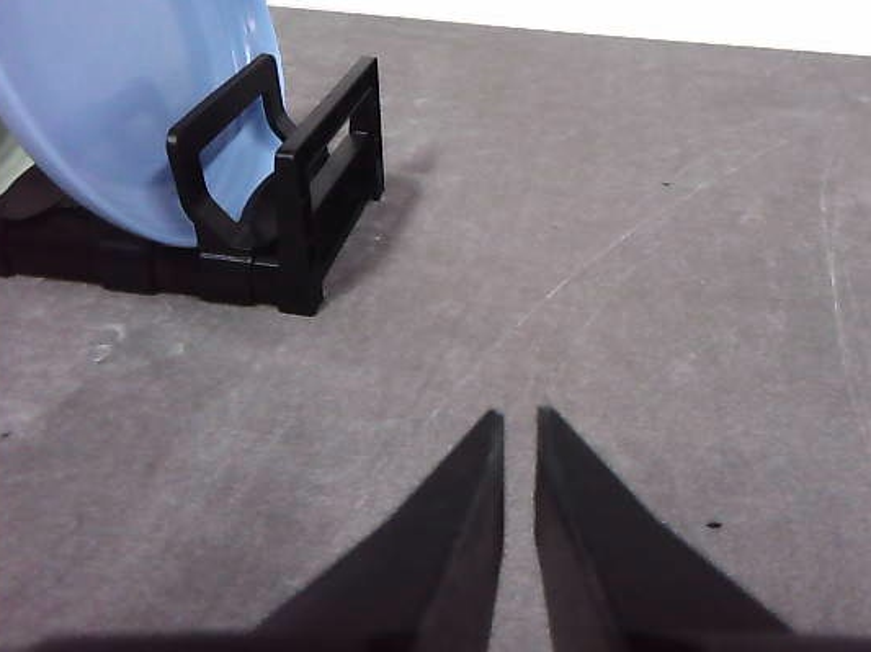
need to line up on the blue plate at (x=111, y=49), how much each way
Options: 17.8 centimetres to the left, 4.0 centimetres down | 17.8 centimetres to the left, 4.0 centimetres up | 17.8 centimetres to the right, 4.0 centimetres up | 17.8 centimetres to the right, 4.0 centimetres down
17.8 centimetres to the left, 4.0 centimetres up
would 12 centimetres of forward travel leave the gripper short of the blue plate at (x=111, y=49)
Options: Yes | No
Yes
